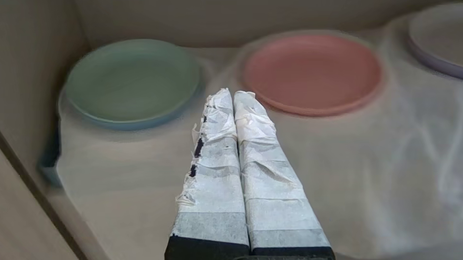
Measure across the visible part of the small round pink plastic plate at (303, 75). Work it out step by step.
Physical size ≈ 20.2 cm
Endpoints: (244, 75), (382, 75)
Size in pixels = 382 − 244 = 138 px
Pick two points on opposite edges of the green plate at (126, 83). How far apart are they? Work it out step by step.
Physical size ≈ 19.1 cm
Endpoints: (65, 86), (198, 81)
Size in pixels = √((198 − 65)² + (86 − 81)²) = 133 px
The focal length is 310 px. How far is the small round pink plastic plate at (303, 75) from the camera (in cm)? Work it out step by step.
Distance = focal length × physical size ÷ size in pixels = 310 × 20.2 ÷ 138 = 45.4 cm
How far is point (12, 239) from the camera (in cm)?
45.0
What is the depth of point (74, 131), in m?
0.41
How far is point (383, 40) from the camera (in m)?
0.52
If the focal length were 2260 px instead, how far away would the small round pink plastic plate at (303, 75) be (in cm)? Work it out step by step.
Distance = focal length × physical size ÷ size in pixels = 2260 × 20.2 ÷ 138 = 330.8 cm
